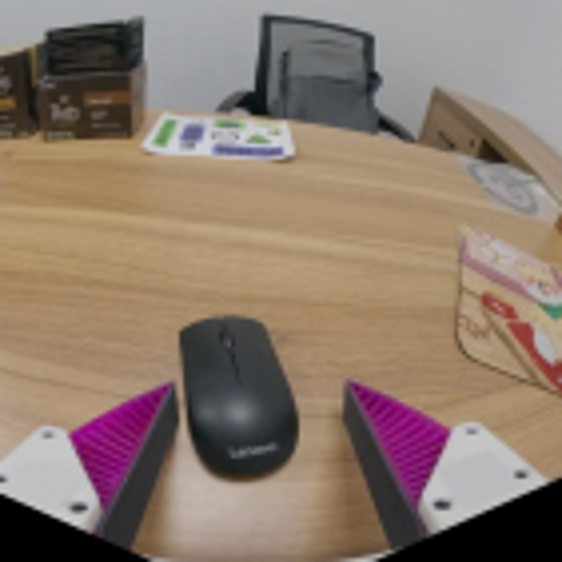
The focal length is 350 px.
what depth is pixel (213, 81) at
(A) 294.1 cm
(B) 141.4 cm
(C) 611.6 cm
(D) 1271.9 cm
(B)
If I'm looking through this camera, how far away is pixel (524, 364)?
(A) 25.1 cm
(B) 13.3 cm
(A)
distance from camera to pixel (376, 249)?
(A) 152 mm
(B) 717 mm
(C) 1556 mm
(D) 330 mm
(D)
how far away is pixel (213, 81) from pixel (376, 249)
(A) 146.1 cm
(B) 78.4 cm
(A)
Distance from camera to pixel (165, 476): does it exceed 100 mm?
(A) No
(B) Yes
(B)
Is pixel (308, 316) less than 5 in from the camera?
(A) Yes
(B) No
(B)
